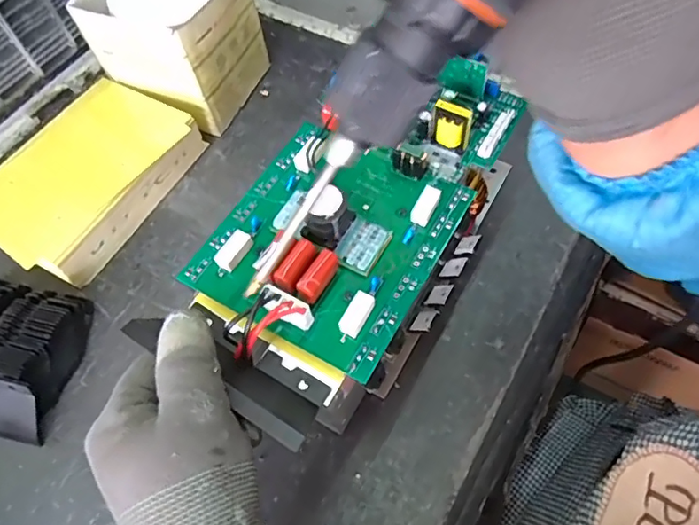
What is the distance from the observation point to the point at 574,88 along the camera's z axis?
0.582ft

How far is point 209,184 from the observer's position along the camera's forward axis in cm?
46.8

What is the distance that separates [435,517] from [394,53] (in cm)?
27.2

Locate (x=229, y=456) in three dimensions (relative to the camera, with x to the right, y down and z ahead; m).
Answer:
(-0.052, 0.083, 0.225)

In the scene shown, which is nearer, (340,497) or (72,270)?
(340,497)

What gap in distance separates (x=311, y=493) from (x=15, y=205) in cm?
31.0

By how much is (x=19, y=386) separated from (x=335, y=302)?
0.230 m

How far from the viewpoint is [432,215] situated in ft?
1.017

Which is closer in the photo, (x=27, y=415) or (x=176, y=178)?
(x=27, y=415)

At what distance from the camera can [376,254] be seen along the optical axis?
0.971ft

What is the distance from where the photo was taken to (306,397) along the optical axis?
270 mm

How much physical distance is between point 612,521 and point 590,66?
261 millimetres

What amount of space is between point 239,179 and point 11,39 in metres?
0.278

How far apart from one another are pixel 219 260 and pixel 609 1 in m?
0.227

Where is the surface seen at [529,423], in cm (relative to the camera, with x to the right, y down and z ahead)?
(12.3, 11.0, 35.4)

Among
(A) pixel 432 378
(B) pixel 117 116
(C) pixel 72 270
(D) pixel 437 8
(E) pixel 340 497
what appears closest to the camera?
(D) pixel 437 8

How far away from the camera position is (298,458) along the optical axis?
34.3cm

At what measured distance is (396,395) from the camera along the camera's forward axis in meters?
0.359

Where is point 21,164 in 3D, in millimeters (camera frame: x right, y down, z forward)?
(-263, -79, 428)

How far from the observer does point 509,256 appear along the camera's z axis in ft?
1.316

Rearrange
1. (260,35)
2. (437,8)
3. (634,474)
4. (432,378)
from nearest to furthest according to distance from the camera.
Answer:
(437,8) → (634,474) → (432,378) → (260,35)

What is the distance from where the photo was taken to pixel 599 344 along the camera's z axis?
100.4cm

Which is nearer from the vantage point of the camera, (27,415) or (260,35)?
(27,415)
